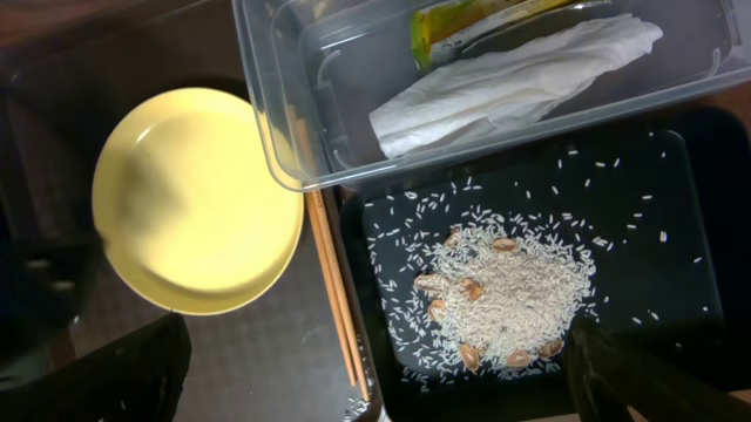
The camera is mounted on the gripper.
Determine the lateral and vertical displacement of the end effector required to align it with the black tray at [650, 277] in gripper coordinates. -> 20.8cm to the right, 9.3cm down
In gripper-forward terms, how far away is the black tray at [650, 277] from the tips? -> 16.7cm
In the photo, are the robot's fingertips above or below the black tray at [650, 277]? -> below
